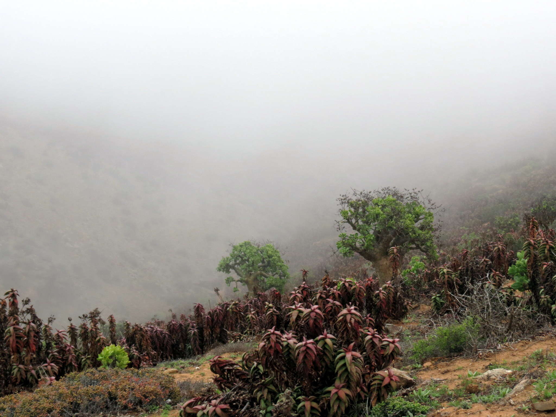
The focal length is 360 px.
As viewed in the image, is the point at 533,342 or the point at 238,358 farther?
the point at 238,358

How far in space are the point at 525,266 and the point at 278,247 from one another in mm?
20900

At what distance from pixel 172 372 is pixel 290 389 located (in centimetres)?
565

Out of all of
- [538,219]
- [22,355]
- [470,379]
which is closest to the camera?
[470,379]

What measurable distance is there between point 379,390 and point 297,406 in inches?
30.8

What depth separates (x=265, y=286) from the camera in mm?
24000

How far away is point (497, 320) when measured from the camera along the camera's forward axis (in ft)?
18.7

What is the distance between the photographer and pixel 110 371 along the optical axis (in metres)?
6.25

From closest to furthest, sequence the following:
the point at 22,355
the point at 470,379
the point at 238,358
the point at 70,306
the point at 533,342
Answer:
the point at 470,379 < the point at 533,342 < the point at 22,355 < the point at 238,358 < the point at 70,306

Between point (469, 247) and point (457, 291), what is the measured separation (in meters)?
10.4

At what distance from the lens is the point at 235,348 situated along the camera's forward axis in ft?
32.0

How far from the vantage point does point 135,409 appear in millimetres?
5340

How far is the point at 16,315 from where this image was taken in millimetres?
6531

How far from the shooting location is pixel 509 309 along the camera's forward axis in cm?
573

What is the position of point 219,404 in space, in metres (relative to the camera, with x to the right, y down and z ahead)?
(-0.55, 1.84, 3.38)

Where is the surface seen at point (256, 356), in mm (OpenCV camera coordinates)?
(-229, 1567, 3830)

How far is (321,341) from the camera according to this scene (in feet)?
11.0

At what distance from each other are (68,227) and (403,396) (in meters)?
50.0

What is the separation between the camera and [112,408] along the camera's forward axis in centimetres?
516

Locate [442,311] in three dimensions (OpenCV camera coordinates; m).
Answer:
(3.34, 2.09, 7.35)

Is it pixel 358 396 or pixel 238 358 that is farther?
pixel 238 358

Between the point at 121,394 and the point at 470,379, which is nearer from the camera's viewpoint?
the point at 470,379

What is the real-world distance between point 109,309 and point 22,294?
8.03 meters
